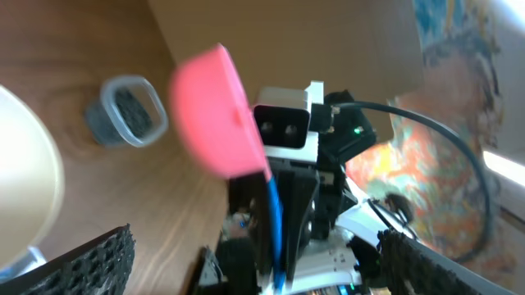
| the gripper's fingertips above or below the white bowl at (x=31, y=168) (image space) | below |
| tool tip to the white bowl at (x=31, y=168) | 0.262 m |
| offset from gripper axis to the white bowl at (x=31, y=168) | 0.215 m to the left / 0.053 m down |
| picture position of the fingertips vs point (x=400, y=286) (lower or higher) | higher |
